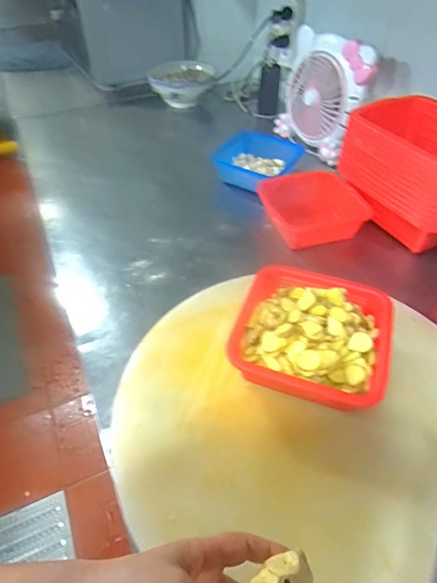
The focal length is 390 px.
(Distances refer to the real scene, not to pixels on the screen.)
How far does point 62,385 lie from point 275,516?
4.386 ft

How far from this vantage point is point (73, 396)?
4.965ft

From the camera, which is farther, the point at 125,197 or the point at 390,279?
the point at 125,197

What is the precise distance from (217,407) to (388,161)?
1.816ft

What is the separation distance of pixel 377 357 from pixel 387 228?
1.240 feet

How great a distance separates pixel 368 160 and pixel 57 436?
50.98 inches

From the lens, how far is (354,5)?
1.07 m

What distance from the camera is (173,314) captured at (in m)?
0.58

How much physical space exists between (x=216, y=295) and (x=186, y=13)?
122.4 cm

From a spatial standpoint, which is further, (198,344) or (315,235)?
(315,235)

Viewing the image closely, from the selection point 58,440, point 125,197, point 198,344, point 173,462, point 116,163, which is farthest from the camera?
point 58,440

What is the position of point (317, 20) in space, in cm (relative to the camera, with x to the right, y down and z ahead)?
(27.3, -74.7, 108.1)

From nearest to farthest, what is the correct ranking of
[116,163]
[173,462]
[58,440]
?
1. [173,462]
2. [116,163]
3. [58,440]

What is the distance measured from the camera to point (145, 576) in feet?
0.82

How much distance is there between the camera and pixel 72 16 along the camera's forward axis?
1316 mm

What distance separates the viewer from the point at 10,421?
1414 mm

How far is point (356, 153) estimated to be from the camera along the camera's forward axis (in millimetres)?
771

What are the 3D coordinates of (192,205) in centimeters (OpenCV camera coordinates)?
(-5.9, -19.7, 89.3)

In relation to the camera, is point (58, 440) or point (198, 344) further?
point (58, 440)

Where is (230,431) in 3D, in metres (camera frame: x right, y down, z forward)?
(0.014, 0.164, 0.459)

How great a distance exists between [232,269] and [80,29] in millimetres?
1086

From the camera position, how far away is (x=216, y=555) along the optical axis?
0.928 ft

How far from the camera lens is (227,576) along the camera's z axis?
29.0cm
